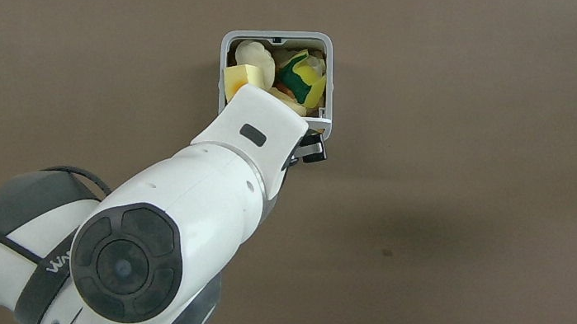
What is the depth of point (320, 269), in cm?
84.7
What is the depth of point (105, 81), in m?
0.883
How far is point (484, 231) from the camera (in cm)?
85.5
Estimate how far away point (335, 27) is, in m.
0.895
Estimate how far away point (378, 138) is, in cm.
87.6
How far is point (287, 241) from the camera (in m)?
0.852
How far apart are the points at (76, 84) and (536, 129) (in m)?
0.720
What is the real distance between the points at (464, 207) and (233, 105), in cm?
53.4
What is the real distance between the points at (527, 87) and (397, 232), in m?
0.307
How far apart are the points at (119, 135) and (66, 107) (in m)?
0.093
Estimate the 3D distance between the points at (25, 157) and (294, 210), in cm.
41.5
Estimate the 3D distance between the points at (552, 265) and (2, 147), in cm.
85.1
